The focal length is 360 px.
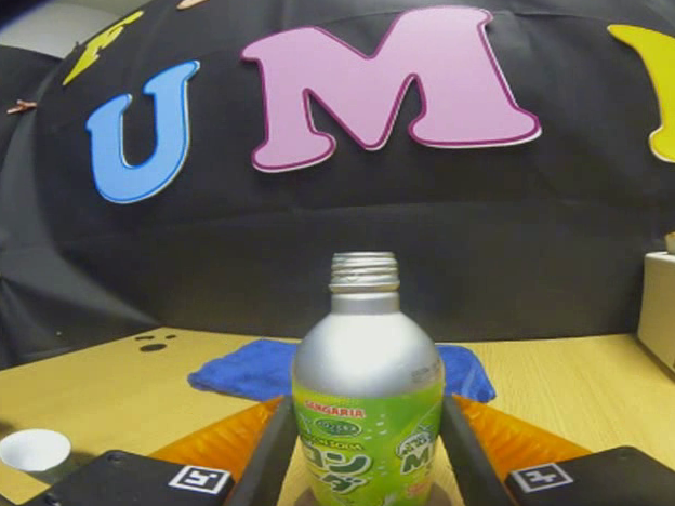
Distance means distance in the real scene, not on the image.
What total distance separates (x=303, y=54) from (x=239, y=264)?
15.08 inches

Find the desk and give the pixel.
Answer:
(593, 397)

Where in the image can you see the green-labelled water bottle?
(366, 397)

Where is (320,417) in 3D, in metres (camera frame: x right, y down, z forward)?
(-0.008, 0.071, 0.118)

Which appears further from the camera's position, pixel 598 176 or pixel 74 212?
pixel 74 212

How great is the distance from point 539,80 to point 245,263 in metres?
0.530

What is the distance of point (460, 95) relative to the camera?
0.384 metres

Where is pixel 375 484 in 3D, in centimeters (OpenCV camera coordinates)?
(1.4, 11.2, 11.6)

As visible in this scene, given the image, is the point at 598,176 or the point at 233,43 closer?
the point at 598,176

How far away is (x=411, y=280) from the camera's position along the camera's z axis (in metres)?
0.462

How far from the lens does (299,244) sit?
504 millimetres

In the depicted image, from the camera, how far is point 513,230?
405 millimetres

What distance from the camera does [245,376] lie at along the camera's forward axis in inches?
14.87

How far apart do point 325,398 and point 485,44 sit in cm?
49.0

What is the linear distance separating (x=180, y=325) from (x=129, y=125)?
45.3 cm

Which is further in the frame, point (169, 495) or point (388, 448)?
point (388, 448)

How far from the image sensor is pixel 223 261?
1.805 feet

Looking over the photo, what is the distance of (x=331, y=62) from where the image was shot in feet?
1.392

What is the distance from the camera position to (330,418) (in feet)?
0.381
